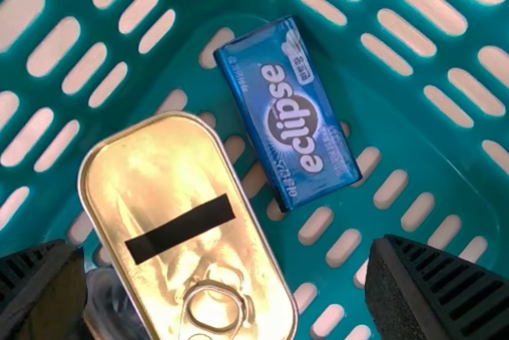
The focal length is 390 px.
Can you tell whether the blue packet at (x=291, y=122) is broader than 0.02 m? yep
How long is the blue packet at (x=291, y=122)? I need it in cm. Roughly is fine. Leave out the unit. 8
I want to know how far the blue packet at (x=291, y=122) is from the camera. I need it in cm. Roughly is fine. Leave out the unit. 17
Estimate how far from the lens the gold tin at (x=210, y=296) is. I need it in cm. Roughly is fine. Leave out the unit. 15
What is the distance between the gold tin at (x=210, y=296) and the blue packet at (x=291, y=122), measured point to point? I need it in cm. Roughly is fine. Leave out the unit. 8
